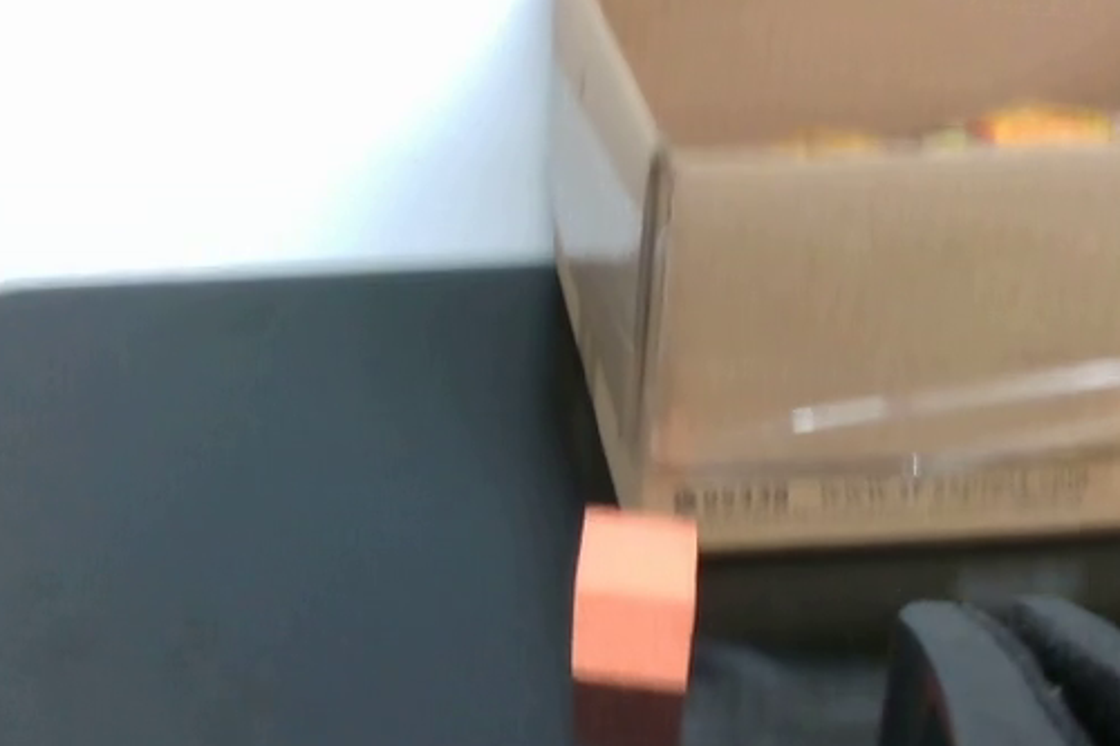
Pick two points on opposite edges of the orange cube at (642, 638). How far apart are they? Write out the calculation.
True span ~ 3.6 cm
Edge pixels: (575, 631), (691, 643)
Apparent span = sqrt((691 - 575)**2 + (643 - 631)**2) = 117 px
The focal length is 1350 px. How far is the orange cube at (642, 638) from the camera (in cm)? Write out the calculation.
Distance from the camera = focal length * true span / apparent span = 1350 * 3.6 / 117 = 41.5 cm
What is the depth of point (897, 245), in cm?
41.6
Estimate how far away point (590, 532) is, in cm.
44.5
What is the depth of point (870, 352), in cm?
43.8
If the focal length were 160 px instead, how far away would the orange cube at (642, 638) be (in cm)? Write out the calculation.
Distance from the camera = focal length * true span / apparent span = 160 * 3.6 / 117 = 4.9 cm
